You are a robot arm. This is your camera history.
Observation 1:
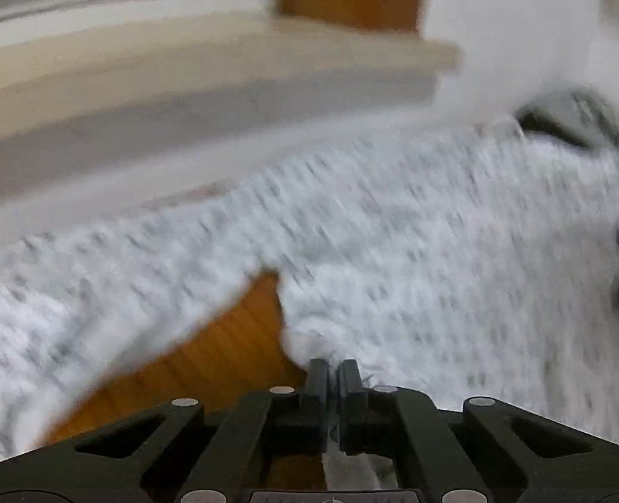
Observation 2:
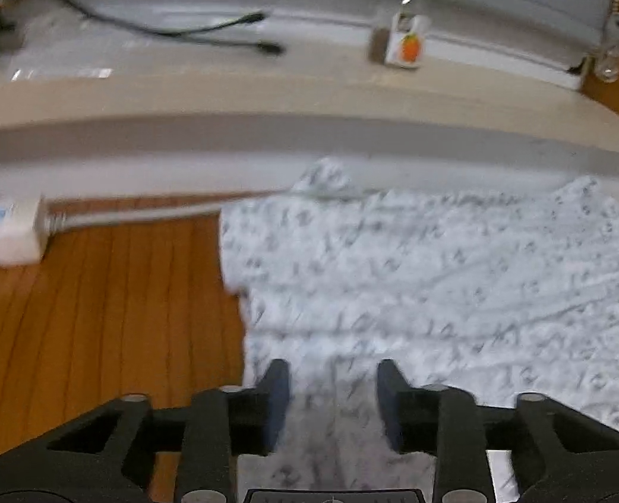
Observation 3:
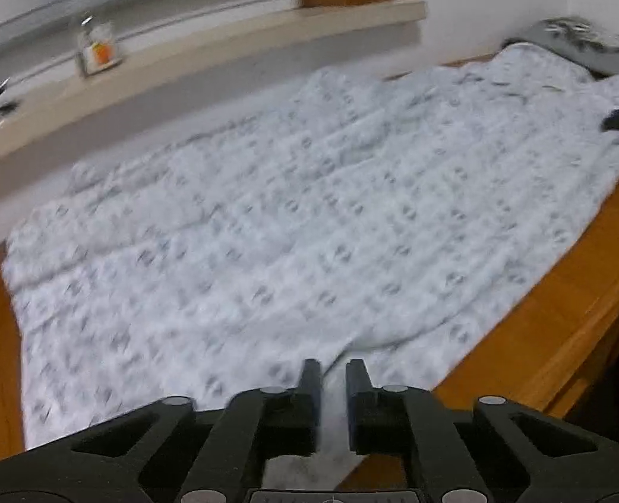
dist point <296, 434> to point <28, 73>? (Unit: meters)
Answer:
About 0.519 m apart.
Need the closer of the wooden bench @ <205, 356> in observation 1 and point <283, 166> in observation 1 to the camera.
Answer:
The wooden bench @ <205, 356> in observation 1 is the nearer one.
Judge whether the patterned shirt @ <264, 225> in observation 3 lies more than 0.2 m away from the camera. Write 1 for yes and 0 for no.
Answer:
1
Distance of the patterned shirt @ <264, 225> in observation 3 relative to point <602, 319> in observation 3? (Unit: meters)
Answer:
Approximately 0.227 m.
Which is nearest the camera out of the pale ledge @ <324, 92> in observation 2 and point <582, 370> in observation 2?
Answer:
Point <582, 370> in observation 2, it seems.
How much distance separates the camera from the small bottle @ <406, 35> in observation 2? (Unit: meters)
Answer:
I'd estimate 0.331 m.
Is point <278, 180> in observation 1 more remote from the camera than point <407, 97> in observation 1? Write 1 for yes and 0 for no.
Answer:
0
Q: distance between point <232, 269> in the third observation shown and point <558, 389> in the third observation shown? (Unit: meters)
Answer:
approx 0.198 m
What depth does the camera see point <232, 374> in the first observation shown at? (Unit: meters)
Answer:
Roughly 0.169 m.
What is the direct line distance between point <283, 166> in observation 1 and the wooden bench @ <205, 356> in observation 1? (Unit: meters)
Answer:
0.172 m or so.
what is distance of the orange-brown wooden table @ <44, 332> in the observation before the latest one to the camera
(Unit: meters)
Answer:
The depth is 0.228 m.
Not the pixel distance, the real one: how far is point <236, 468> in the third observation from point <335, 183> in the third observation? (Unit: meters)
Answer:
Around 0.289 m.
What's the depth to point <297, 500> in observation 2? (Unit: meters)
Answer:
Estimated at 0.062 m.
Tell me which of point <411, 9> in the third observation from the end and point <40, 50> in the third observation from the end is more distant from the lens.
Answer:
Looks like point <411, 9> in the third observation from the end.
